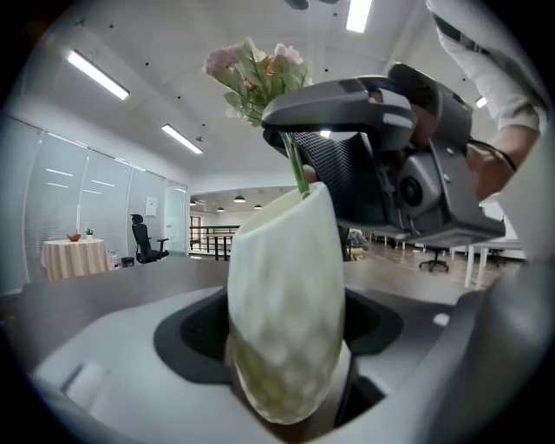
The distance from the camera to the point at [256, 203] is 5.04 m.
The distance from the camera to the point at [166, 210] is 3.05 m.
The distance from the camera to the point at [295, 185] is 3.68 m.
The distance from the camera to the point at [394, 279] is 0.32 m.
The distance from the camera to the point at [253, 154] is 3.84 m.
The distance from the camera to the point at [167, 284] is 0.33 m.
